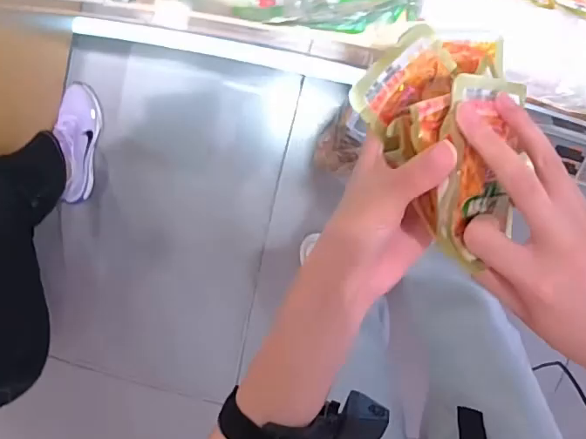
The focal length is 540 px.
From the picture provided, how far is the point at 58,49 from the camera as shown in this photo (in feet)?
3.371

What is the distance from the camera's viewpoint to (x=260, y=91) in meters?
1.161

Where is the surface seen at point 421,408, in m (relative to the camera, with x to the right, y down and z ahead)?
(0.175, 0.265, 0.702)

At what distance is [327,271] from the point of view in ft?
0.976

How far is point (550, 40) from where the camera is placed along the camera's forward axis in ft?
1.572

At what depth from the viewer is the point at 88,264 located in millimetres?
1250

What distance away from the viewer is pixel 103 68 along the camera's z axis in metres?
1.111

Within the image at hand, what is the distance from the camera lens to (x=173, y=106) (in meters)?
1.146

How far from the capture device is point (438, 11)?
45.9 cm

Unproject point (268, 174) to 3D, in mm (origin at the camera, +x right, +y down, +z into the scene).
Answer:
(-55, -100, 1193)

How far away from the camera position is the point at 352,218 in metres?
0.291
